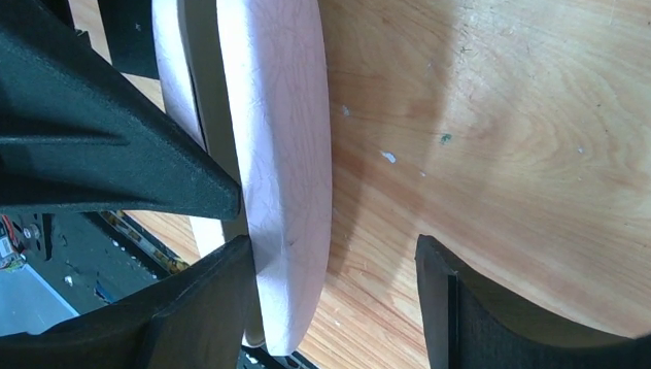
Q1. From where the camera sits, does the spot at pixel (161, 361) lie nearer than the spot at pixel (117, 7)? True or false?
A1. true

Q2. Of the two, the spot at pixel (143, 73) and the spot at pixel (401, 21), which one is farther back? Answer in a sentence.
A2. The spot at pixel (143, 73) is the more distant one.

Q3. In this picture, how far from the camera is the spot at pixel (38, 193)? Tell me briefly.
A3. Somewhere near 5.1 inches.

